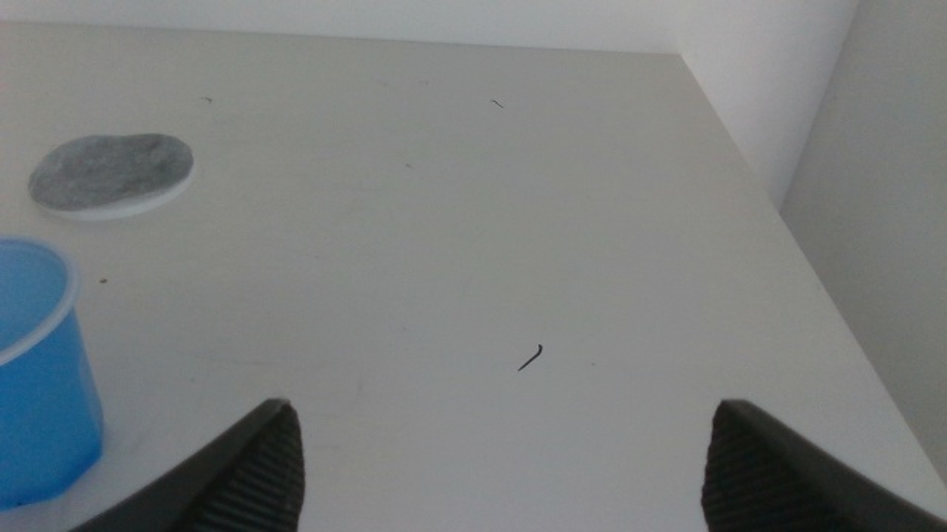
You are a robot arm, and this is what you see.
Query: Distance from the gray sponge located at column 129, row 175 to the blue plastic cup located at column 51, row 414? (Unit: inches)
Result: ~8.5 inches
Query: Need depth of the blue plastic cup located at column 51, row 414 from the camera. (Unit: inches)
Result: ~8.5 inches
